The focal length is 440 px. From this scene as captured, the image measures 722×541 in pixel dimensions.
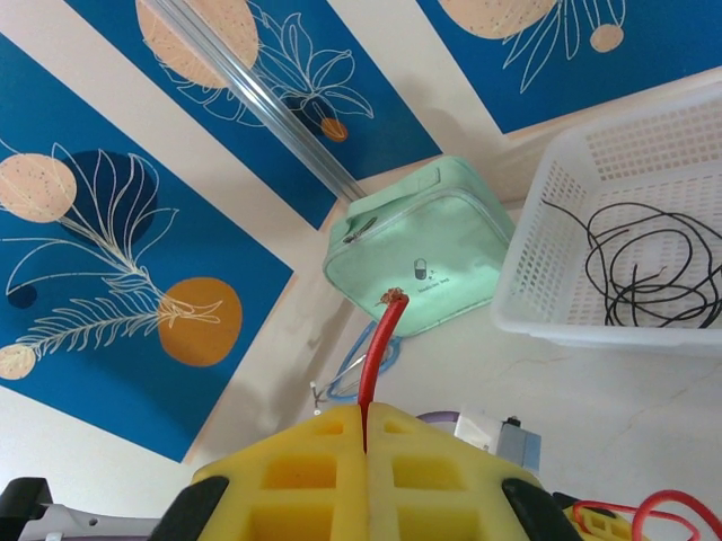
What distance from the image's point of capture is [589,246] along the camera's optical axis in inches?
24.47

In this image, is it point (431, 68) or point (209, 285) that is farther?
point (209, 285)

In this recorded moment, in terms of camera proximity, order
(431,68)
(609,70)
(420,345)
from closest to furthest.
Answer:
1. (609,70)
2. (431,68)
3. (420,345)

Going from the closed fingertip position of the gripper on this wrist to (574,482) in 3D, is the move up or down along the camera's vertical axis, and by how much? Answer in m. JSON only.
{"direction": "down", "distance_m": 0.190}

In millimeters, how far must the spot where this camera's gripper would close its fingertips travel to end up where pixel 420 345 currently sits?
660

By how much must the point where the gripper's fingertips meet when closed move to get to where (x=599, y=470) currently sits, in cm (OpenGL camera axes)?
(24.8, -17.4, -36.1)

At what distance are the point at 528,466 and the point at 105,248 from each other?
69.3cm

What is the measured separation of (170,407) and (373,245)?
1.507 feet

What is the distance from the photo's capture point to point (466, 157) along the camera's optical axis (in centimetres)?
80.0

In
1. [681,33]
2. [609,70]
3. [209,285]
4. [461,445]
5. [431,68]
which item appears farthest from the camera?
[209,285]

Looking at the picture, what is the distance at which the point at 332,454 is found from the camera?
71 millimetres

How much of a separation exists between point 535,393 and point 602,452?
0.104m

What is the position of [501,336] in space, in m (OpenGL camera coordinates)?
(0.206, -0.095, -0.640)

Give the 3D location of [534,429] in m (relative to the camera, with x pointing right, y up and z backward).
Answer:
(0.209, -0.191, -0.526)

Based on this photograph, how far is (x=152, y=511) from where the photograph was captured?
2.397 ft

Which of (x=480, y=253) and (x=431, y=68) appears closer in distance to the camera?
(x=480, y=253)

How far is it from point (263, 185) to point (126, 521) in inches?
26.36

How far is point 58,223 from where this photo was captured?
0.669m

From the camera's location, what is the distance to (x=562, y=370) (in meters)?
0.547

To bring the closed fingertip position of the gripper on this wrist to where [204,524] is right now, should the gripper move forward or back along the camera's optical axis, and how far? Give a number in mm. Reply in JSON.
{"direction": "back", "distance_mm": 40}

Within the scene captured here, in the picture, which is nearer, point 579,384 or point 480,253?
point 579,384

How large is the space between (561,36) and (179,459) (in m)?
0.868

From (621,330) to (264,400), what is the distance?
0.661 metres

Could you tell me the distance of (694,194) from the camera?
563mm

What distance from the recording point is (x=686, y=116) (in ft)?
1.811

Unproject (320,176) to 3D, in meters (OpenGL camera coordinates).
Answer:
(-0.084, 0.208, -0.982)

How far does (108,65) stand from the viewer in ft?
2.368
